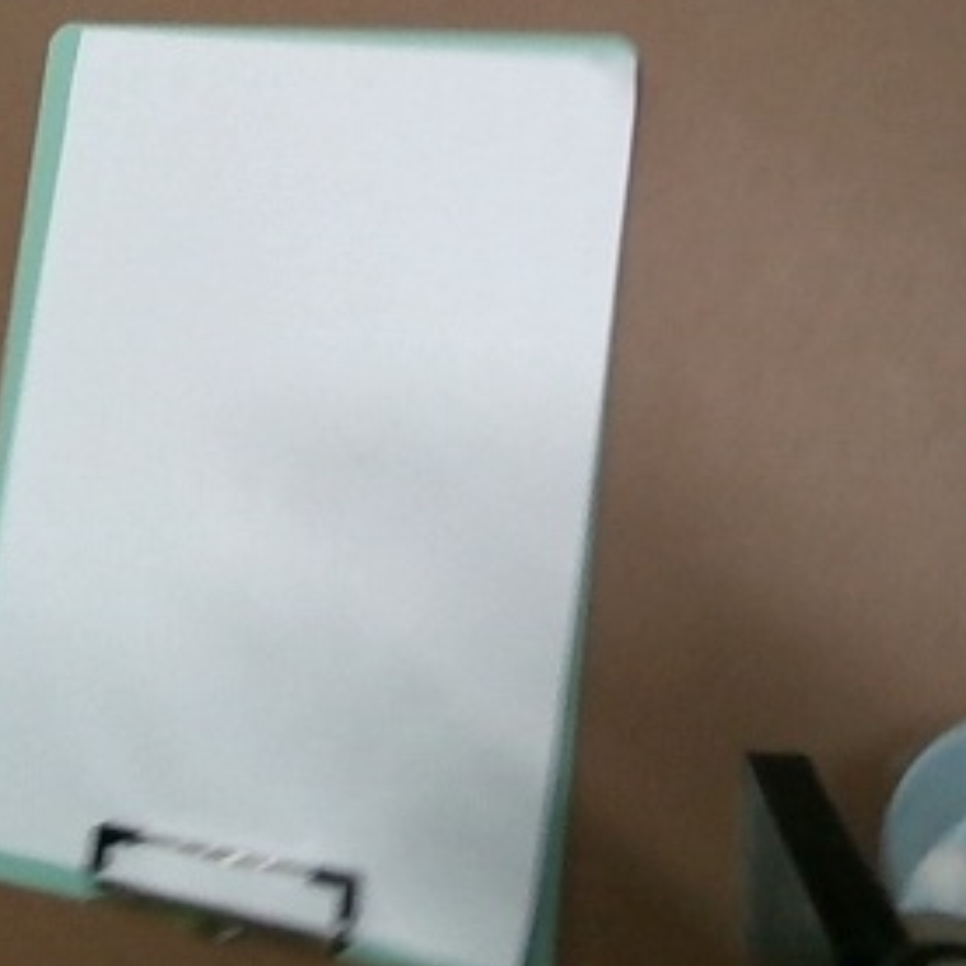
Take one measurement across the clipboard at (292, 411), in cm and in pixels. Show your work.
Physical size ~ 30.0 cm
Opposite edges: (243, 917), (330, 32)
Size in the image = sqrt((330 - 243)**2 + (917 - 32)**2) = 889 px
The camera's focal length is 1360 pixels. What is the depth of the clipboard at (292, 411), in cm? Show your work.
Distance from the camera = focal length * physical size / size in the image = 1360 * 30.0 / 889 = 45.9 cm
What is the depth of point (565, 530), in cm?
43.4
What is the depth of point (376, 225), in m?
0.466
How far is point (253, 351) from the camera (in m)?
0.471
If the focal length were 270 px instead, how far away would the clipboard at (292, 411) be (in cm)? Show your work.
Distance from the camera = focal length * physical size / size in the image = 270 * 30.0 / 889 = 9.1 cm
